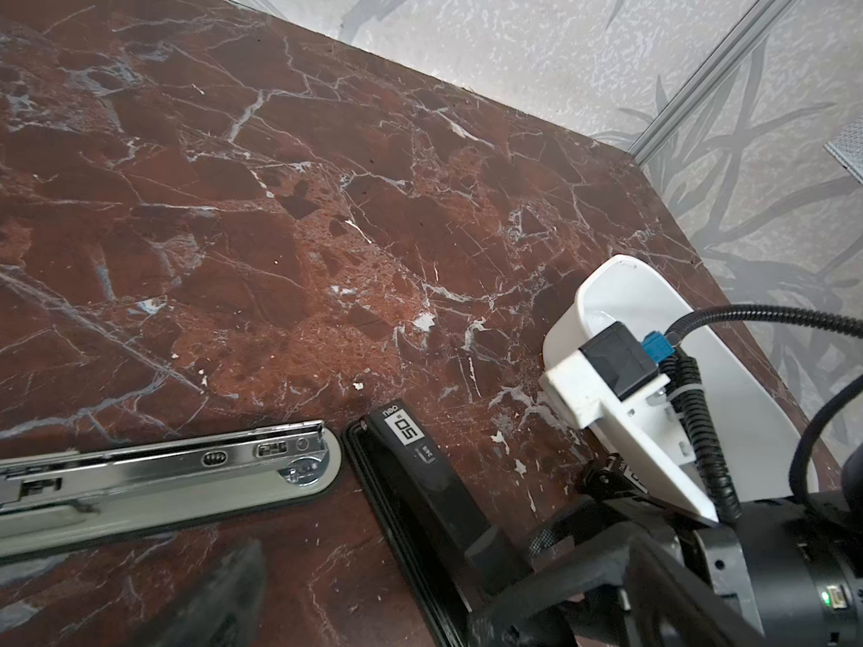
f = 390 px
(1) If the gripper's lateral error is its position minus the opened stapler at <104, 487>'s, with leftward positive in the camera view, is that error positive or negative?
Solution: Negative.
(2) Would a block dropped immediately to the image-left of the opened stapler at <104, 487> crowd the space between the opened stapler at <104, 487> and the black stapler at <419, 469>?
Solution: No.
